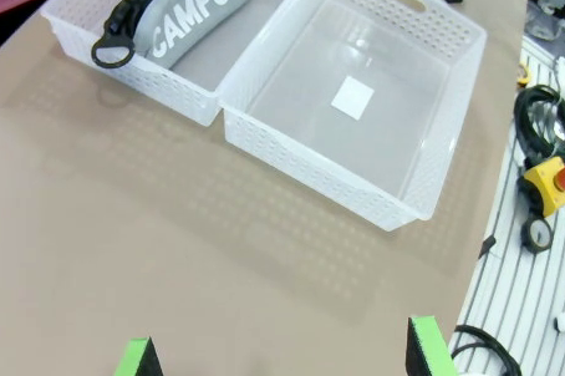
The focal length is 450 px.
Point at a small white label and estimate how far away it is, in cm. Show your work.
Location: (352, 97)
Edge pixels: (339, 90), (366, 105)
Size in pixels = sqrt((366 - 339)^2 + (105 - 90)^2) = 31 px
Actual size ≈ 3.5 cm
Depth = focal length * actual size / size in pixels = 450 * 3.5 / 31 = 50.8 cm
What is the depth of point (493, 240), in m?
0.579
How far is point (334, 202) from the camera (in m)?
0.444
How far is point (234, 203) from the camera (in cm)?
43.3
